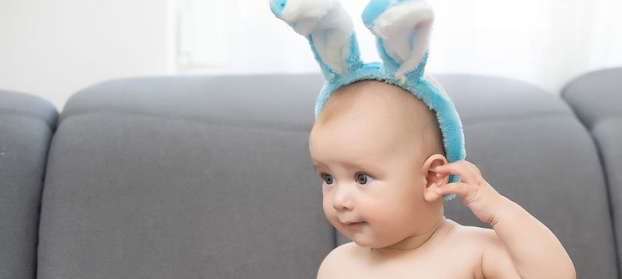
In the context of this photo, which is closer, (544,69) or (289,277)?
(289,277)

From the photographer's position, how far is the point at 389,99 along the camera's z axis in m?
1.05

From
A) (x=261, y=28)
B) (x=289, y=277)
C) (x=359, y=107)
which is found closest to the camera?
(x=359, y=107)

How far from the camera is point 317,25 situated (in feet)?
3.37

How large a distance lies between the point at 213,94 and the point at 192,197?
0.27 meters

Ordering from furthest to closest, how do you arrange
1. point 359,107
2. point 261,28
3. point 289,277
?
point 261,28, point 289,277, point 359,107

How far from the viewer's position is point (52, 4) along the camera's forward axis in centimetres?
195

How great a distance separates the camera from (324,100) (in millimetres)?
1129

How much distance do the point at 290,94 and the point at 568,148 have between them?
2.10 ft

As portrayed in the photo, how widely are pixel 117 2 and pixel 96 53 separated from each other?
5.9 inches

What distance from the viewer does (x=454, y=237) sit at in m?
1.09

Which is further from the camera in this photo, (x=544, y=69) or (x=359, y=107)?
(x=544, y=69)

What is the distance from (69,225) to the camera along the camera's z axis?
1.47 metres

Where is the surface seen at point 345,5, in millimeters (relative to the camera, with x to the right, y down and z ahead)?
(91, -352, 1901)

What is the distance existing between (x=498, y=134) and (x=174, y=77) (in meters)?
0.78

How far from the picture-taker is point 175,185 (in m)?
1.51

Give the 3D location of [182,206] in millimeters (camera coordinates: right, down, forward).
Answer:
(-268, 139, 1502)

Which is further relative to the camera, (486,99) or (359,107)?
(486,99)

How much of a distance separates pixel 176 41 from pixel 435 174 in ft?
4.06

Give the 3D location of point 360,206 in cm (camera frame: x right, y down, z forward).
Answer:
(7, 10, 103)

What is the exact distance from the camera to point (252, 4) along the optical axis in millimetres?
1902

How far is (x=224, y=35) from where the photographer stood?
2141mm

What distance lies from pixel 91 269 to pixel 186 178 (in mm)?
262
